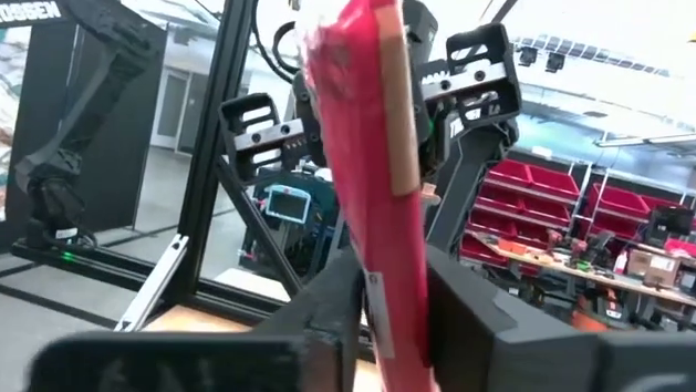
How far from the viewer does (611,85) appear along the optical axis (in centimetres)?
362.1

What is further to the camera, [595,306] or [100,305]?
[595,306]

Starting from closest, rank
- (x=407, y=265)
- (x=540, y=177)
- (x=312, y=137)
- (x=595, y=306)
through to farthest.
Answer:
(x=407, y=265), (x=312, y=137), (x=595, y=306), (x=540, y=177)

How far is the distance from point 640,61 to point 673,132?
2.995ft

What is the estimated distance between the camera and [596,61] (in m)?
3.552

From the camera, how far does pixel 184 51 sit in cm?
344.9

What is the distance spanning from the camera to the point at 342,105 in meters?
0.065

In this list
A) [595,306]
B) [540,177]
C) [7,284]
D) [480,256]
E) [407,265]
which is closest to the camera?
[407,265]

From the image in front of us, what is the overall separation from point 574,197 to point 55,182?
4.003 m

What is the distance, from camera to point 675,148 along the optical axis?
12.249ft

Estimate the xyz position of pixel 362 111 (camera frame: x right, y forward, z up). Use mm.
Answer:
(3, 63, 15)

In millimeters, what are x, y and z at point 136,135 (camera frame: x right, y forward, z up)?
(-1656, 2817, 473)

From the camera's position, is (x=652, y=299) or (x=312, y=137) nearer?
(x=312, y=137)

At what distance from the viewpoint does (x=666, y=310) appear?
3027 mm

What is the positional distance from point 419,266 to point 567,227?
398.7 centimetres

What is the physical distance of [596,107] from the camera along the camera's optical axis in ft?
12.236

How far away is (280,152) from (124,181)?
3.045m

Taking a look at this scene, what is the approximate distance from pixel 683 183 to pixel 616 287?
2119 millimetres

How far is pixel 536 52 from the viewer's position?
3651 mm

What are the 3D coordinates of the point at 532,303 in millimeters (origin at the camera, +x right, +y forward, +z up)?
(1316, 2530, -768)

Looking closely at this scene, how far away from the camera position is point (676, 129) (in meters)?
3.715

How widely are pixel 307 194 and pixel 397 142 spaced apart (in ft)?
7.893

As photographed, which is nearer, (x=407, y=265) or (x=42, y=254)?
(x=407, y=265)
